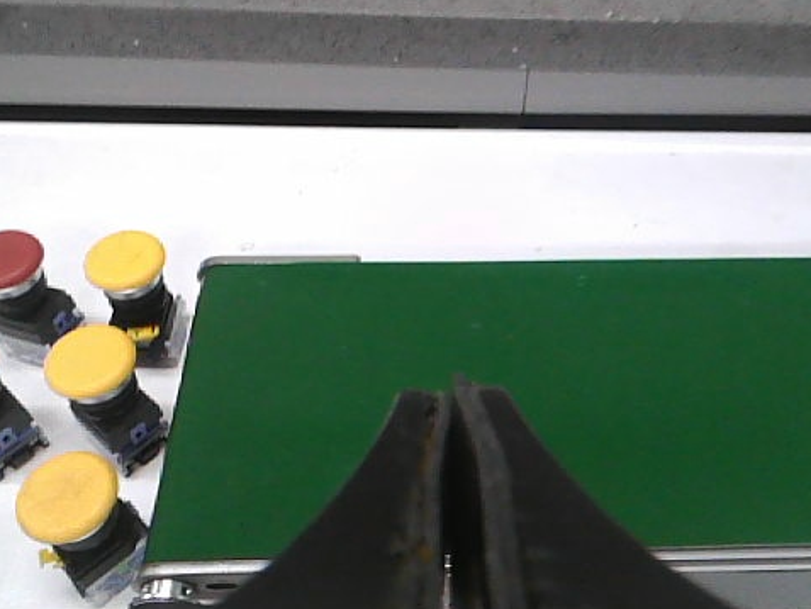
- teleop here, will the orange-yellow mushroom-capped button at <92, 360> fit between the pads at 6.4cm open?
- Yes
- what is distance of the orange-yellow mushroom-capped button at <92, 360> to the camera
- 37cm
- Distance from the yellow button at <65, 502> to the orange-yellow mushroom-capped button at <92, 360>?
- 7cm
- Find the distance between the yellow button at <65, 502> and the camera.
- 33cm
